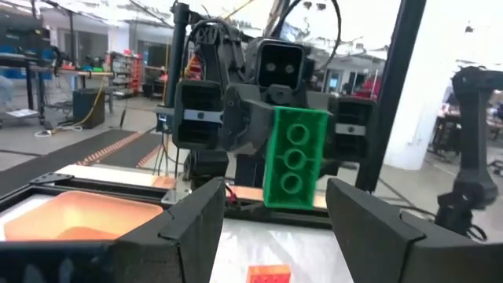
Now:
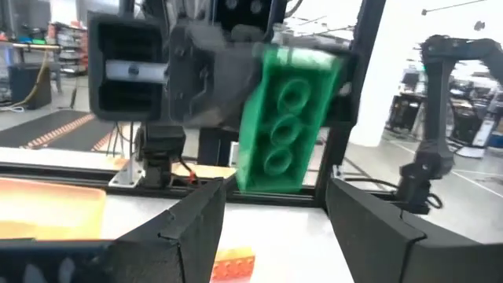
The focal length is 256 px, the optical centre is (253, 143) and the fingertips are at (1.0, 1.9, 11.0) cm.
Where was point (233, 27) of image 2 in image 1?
[269, 85]
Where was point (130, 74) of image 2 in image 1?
[198, 117]
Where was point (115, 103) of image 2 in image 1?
[187, 136]
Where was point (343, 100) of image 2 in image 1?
[360, 139]
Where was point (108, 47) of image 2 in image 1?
[186, 99]
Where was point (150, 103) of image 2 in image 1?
[210, 137]
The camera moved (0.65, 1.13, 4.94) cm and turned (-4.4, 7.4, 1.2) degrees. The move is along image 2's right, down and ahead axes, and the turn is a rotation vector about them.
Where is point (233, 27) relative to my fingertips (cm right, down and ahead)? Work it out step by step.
In image 1: (269, 85)
Lens distortion: small
Without the rotation = (269, 85) rotated by (4.4, -7.4, -1.2) degrees = (234, 64)
Shift in y = 64 - 27 = 37 px
Pixels from centre = 64 - 143 = -79 px
Depth = (focal length * move down - pixels from centre * move ahead) / shift = (256 * 1.13 - (-79) * 4.94) / 37 = (289.28 - (-390.26)) / 37 = 679.54 / 37 = 18.4 cm
Right of the camera: about -1.5 cm
Down from the camera: about -8.5 cm
Offset = (right, down, depth) - fingertips = (-1.5, -8.5, 18.4) - (1.0, 1.9, 11.0) = (-2.5, -10.4, 7.4) cm
Between the fingers? no
